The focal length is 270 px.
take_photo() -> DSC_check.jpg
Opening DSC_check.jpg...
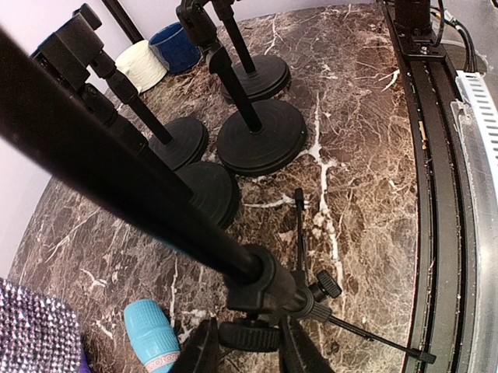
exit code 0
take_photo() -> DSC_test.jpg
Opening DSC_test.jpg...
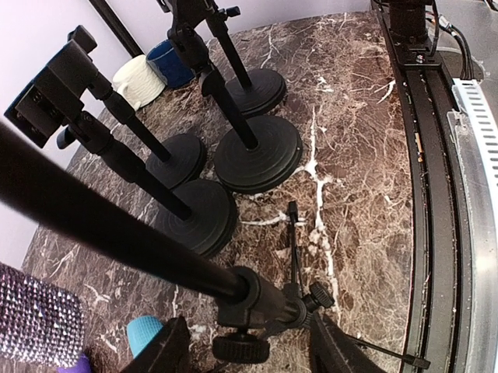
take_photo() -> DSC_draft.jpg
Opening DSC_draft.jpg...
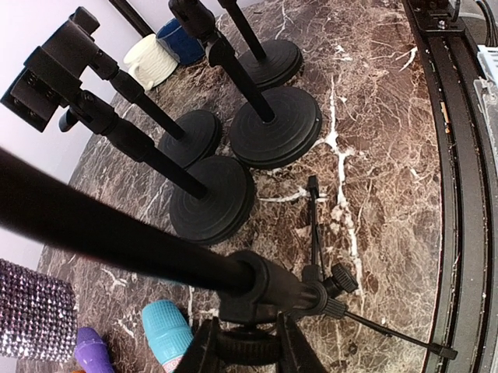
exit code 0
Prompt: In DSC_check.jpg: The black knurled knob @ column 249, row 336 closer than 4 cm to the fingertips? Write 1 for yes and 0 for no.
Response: 1

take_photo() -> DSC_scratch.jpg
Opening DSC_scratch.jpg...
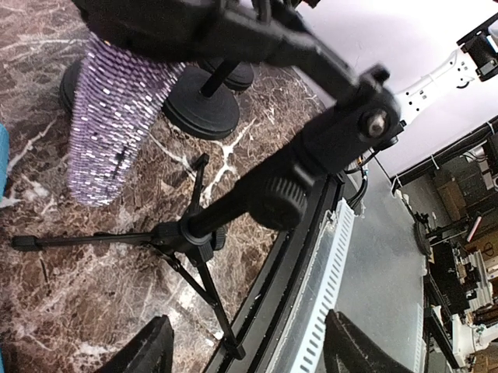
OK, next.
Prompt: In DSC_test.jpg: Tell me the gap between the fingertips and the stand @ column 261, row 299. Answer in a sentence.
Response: Distance from the claw tips to the stand @ column 261, row 299 is estimated at 1.5 cm.

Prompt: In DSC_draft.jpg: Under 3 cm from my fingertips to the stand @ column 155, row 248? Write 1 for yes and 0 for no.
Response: 0

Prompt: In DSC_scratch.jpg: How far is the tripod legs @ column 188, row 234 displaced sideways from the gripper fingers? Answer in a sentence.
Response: To line the gripper up with the tripod legs @ column 188, row 234, it needs to move 3.6 cm left.

